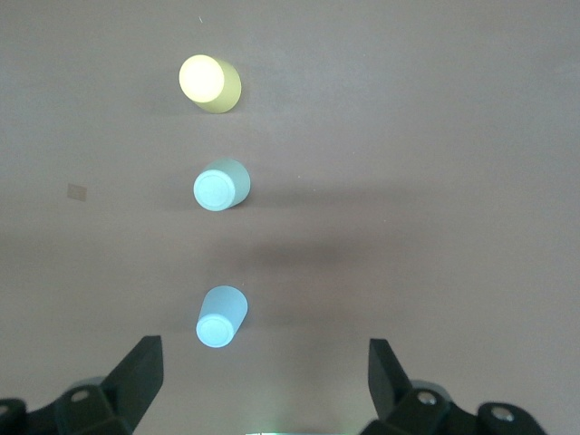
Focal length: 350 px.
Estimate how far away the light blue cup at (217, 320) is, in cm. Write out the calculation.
Actual size ≈ 10.2 cm
Edges: (205, 345), (234, 287)
Apparent size = sqrt((234 - 205)^2 + (345 - 287)^2) = 65 px
Depth = focal length * actual size / apparent size = 350 * 10.2 / 65 = 54.9 cm
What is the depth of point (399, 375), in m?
0.118
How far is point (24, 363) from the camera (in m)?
0.631
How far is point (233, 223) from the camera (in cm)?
56.3
